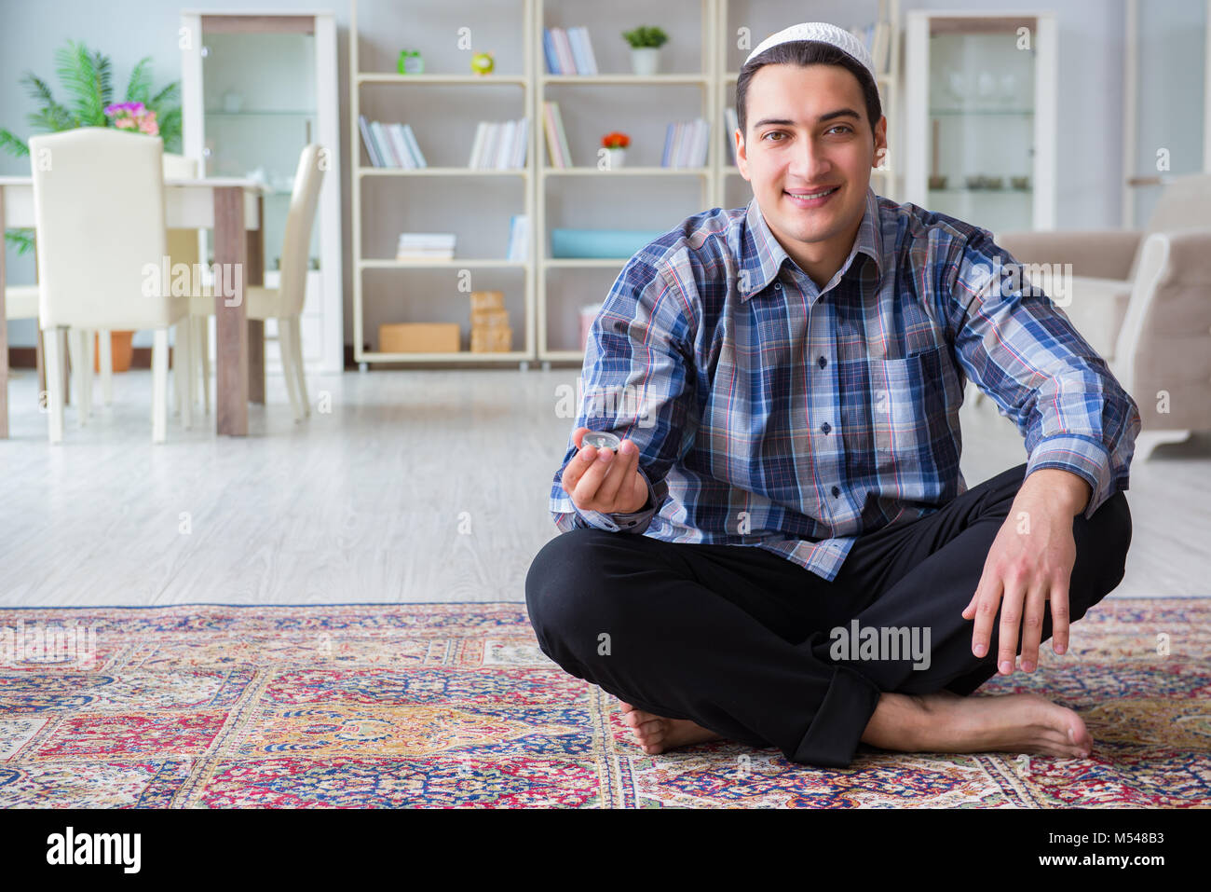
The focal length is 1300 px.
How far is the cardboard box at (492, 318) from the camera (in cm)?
597.3
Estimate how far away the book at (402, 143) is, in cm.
585.2
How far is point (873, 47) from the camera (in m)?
5.83
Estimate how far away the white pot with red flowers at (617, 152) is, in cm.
596.9
